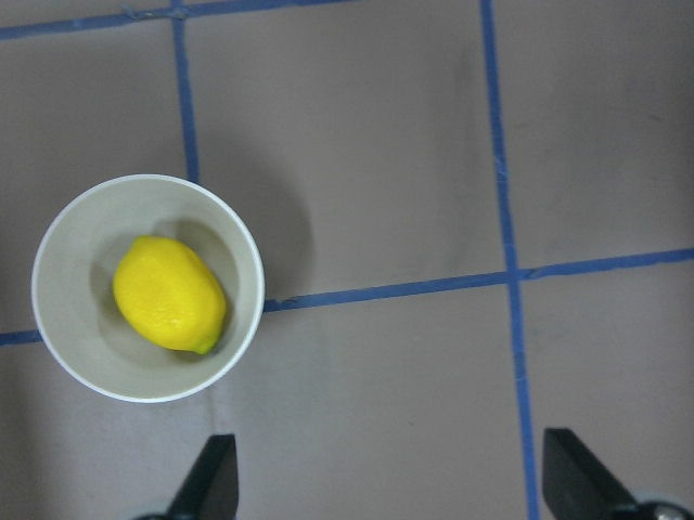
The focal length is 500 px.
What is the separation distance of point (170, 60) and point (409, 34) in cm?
18.9

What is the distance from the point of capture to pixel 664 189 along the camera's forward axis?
409mm

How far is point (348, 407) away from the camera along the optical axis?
15.99 inches

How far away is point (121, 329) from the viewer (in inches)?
14.86

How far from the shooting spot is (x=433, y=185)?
1.321 ft

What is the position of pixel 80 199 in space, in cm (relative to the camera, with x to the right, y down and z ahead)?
(-17.7, -3.7, 32.4)

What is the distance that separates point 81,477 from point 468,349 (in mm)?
329

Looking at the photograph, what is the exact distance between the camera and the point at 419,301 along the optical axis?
1.330 feet

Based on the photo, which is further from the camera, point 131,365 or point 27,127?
point 27,127

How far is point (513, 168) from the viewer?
1.327ft

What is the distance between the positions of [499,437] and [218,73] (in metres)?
0.370

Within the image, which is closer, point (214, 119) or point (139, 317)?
point (139, 317)

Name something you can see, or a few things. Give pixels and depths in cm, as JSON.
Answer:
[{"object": "lemon", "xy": [170, 295], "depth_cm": 34.0}, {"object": "bowl", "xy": [66, 347], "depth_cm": 33.6}]

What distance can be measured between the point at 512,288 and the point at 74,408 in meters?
0.365

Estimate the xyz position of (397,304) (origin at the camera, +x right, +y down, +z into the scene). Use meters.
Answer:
(0.035, 0.039, 0.405)

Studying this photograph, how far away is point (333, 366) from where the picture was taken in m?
0.405

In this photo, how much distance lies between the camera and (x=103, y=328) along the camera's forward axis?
367mm
